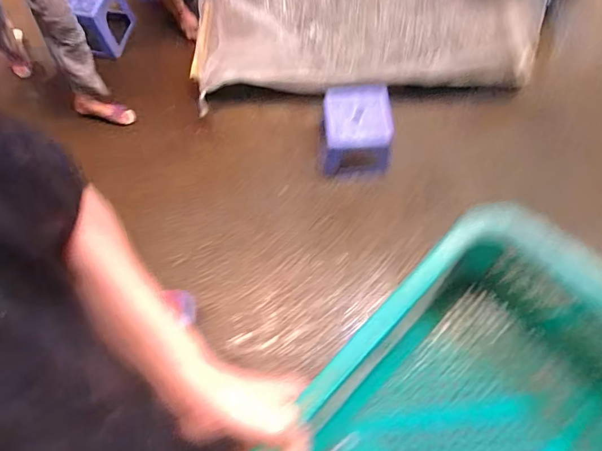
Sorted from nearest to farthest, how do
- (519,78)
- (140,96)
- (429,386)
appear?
(429,386) → (519,78) → (140,96)

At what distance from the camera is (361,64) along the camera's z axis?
159.4cm

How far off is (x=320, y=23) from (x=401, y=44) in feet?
1.11

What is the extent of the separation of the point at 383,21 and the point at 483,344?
157.0 centimetres

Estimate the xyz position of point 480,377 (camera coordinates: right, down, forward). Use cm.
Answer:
(17.5, 14.8, 39.6)

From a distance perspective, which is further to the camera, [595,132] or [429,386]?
[595,132]

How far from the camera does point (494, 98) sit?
63.14 inches

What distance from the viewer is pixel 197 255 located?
1.43 m

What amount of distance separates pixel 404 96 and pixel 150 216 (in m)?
1.10

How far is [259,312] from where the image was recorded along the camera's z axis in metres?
1.33

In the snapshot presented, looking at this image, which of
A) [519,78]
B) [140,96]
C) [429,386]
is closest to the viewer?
[429,386]

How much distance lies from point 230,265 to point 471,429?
3.637 feet

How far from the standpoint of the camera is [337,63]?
1.61 m

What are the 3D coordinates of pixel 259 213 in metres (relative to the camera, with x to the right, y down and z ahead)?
(-0.153, -0.043, 1.502)

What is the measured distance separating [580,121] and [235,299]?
1.50 m

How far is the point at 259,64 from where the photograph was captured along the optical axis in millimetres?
1614

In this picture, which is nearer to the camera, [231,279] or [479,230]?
[479,230]

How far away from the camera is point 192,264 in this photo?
1416mm

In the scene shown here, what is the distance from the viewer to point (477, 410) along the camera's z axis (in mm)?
390

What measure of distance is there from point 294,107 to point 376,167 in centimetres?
42.1

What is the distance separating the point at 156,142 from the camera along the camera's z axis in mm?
1626

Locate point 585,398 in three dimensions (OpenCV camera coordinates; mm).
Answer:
(256, 156, 366)

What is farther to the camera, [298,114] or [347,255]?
[298,114]
